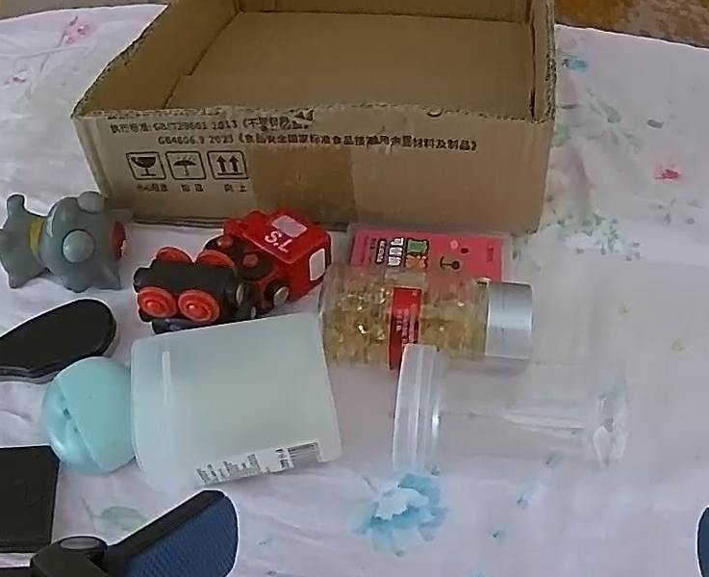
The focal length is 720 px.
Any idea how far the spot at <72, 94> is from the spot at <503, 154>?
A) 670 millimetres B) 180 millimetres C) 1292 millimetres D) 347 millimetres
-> D) 347 millimetres
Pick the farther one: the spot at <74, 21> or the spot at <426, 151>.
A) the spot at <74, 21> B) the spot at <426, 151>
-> A) the spot at <74, 21>
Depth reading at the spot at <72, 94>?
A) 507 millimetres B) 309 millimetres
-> A) 507 millimetres
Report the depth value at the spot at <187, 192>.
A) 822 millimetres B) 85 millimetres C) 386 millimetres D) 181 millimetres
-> C) 386 millimetres
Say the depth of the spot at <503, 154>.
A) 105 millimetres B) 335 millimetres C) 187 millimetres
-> B) 335 millimetres
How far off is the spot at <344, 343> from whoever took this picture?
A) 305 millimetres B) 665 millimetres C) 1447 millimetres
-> A) 305 millimetres
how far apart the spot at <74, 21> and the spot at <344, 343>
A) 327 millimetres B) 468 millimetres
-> B) 468 millimetres
